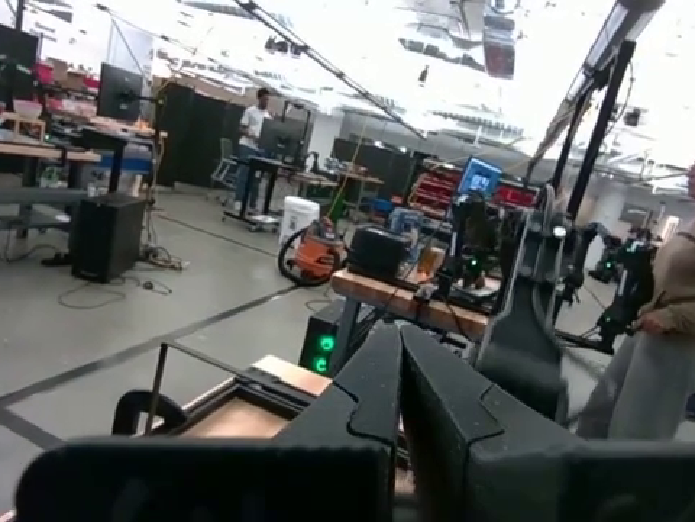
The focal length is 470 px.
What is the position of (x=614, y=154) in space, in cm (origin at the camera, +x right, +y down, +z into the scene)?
(274.5, -109.4, 471.6)

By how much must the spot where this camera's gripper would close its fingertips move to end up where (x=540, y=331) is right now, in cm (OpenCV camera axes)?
(16.7, 4.5, 32.1)

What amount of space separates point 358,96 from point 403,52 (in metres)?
0.690

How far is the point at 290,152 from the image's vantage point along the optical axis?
5.642 meters

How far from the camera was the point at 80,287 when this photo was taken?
126.07 inches

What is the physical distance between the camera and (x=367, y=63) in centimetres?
538.6

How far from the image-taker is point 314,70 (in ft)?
18.245

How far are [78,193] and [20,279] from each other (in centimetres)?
74.1

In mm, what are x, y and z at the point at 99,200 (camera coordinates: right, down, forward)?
(-1765, -427, 3371)

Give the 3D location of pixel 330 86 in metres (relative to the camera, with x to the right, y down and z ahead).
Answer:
(-0.193, -2.059, 5.547)

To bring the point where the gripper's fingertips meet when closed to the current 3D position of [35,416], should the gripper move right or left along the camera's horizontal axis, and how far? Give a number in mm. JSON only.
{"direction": "left", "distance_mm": 1236}

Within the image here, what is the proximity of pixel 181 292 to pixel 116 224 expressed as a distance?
0.671 m

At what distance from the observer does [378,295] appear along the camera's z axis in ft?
5.806

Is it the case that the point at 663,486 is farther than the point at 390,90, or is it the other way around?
the point at 390,90

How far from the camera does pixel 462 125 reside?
206.49 inches

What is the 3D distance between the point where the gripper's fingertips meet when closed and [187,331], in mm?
3063

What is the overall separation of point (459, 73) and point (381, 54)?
0.913m

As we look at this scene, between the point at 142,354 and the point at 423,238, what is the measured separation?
1619mm

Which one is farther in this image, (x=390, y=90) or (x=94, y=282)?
(x=390, y=90)

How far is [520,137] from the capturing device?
5106 mm

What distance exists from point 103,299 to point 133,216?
0.774 meters

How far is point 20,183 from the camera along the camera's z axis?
11.064ft

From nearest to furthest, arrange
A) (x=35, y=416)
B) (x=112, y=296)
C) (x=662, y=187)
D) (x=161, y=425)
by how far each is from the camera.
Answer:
(x=161, y=425) → (x=35, y=416) → (x=112, y=296) → (x=662, y=187)

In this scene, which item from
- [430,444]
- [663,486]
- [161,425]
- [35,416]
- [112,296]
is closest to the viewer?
[663,486]

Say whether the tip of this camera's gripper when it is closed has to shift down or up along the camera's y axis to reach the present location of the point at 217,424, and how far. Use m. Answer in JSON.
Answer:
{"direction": "down", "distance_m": 0.222}

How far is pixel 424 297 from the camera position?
5.817 ft
